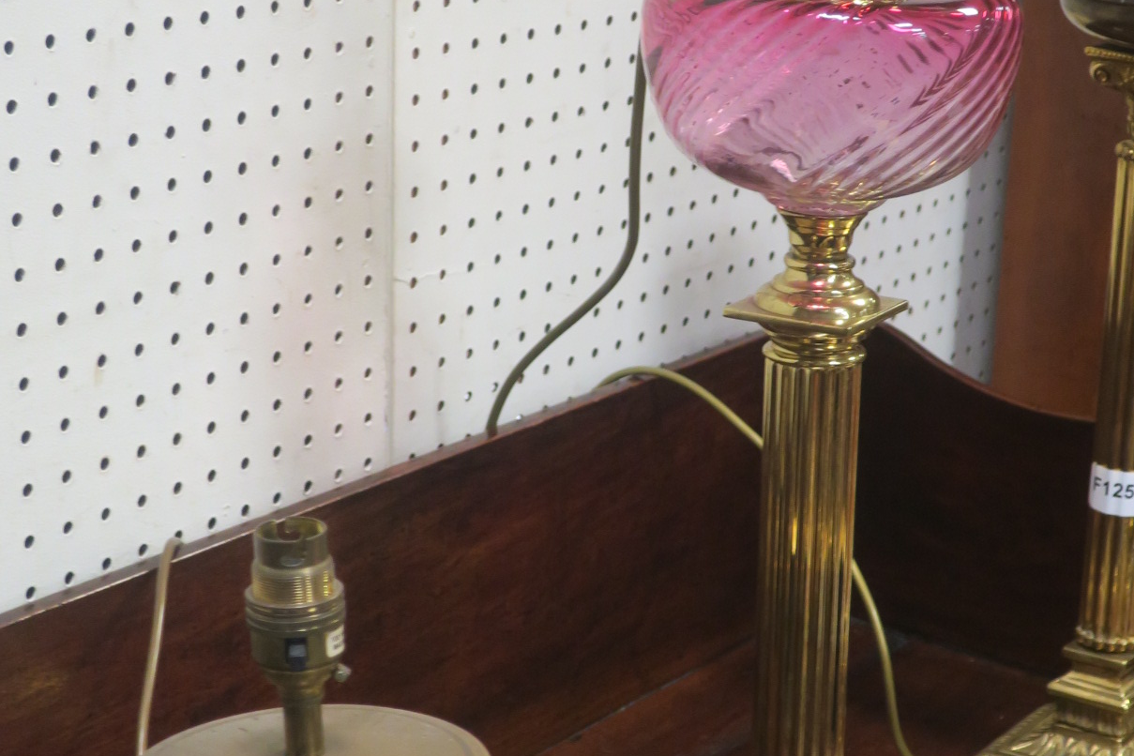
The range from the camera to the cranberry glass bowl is 4.7 feet.
